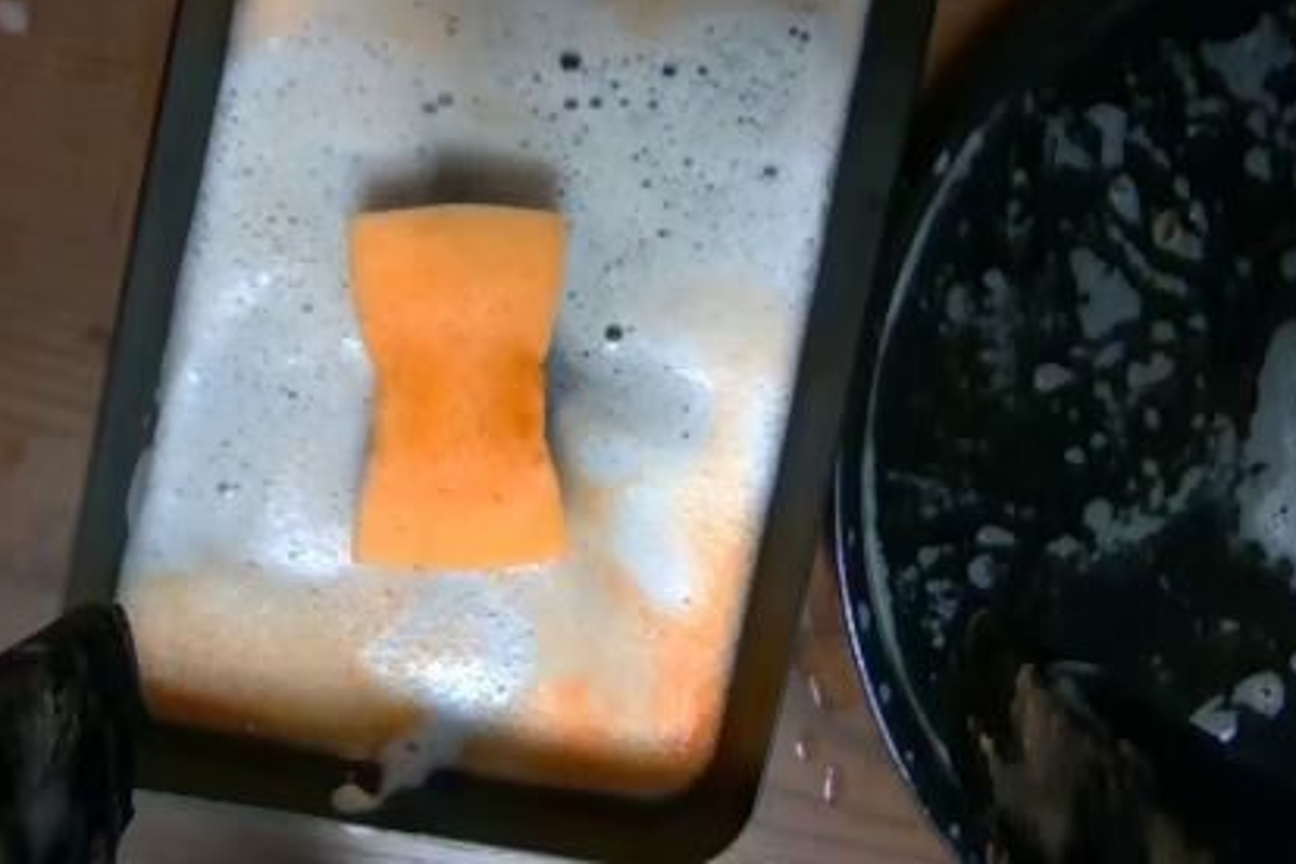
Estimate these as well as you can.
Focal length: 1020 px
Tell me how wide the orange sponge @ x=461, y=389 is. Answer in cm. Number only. 4.6
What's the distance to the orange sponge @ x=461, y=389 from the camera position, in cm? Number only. 26.6
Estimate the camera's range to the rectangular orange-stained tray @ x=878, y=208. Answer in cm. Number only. 29.1
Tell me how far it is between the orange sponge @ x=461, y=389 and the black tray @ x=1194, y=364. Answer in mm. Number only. 223
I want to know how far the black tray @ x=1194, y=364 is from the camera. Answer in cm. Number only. 30.7
